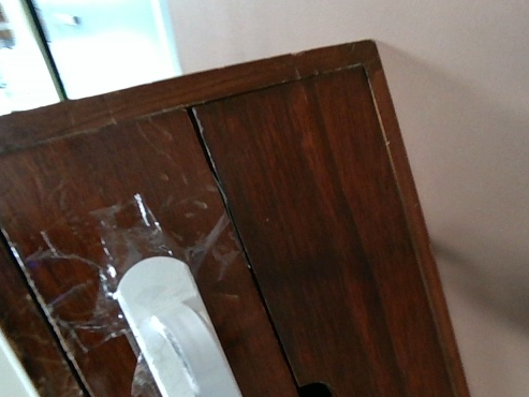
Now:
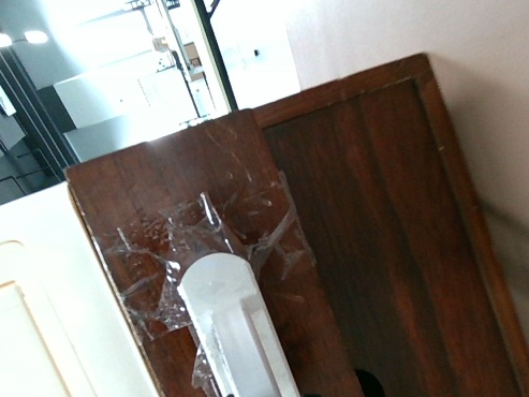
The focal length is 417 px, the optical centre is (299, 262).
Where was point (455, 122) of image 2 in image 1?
[400, 117]
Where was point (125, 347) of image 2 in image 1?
out of view
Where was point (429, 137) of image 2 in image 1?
[378, 130]
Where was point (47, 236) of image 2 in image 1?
out of view
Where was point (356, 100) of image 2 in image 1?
[311, 81]
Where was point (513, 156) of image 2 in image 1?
[469, 154]
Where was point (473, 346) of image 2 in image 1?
[415, 343]
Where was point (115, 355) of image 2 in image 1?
out of view
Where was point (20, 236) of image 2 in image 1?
out of view
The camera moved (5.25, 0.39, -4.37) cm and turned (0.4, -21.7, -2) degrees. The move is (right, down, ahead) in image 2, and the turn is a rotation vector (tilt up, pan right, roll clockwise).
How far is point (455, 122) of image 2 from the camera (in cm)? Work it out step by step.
Same point in image 1: (400, 117)
Lens distortion: small
Corrected for the turn = (400, 117) rotated by (-0.4, 21.7, 2) degrees = (600, 100)
Disparity in x = 600 - 455 = 145 px
Pixels from centre = 600 - 299 = 301 px
Depth = (focal length * move right - pixels from centre * move ahead) / disparity = (417 * 5.25 - 301 * (-4.37)) / 145 = (2189.25 - (-1315.37)) / 145 = 3504.62 / 145 = 24.2 cm
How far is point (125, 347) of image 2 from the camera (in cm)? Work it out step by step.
Same point in image 1: out of view, so can't triangulate
Depth ~ 22.2 cm
